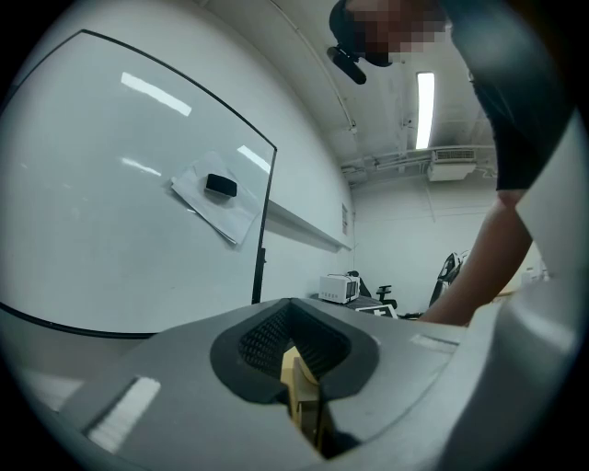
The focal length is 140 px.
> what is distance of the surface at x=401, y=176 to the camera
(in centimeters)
273.7 cm
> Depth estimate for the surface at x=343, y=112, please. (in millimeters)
1575 mm
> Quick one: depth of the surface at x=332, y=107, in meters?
1.528 m
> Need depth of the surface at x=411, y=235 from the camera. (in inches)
95.3 in
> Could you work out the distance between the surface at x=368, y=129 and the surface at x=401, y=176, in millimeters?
1611 mm
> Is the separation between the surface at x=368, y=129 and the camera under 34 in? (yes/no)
no
